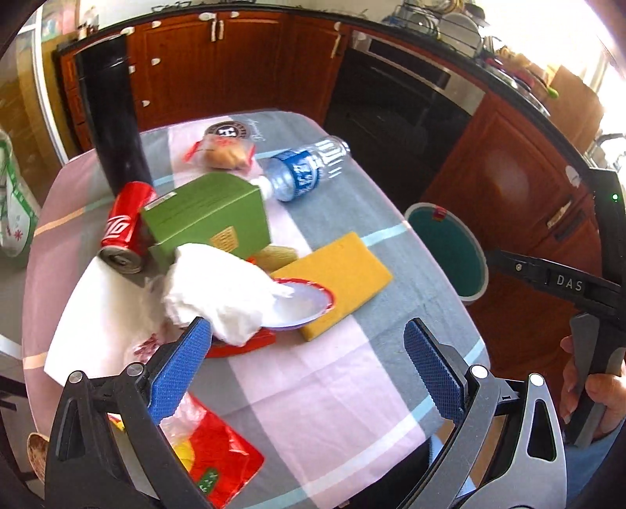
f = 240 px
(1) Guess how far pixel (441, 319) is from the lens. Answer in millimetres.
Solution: 265 mm
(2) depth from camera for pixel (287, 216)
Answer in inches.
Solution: 12.1 in
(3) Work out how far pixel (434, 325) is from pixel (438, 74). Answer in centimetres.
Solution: 69.7 cm
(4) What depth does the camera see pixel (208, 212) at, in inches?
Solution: 6.9 in
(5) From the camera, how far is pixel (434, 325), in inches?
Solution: 10.2 in
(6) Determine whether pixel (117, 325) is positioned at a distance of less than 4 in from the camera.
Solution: no
